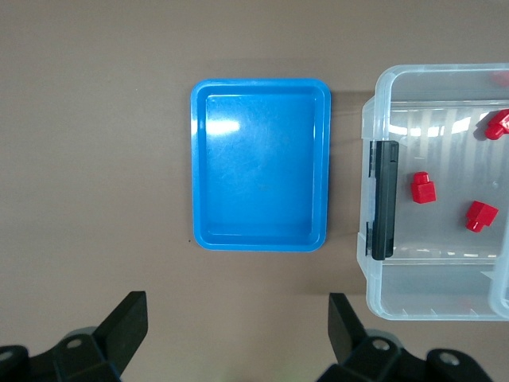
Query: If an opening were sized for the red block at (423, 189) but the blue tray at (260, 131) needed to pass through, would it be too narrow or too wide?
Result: too narrow
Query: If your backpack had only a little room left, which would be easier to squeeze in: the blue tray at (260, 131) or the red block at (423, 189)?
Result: the red block
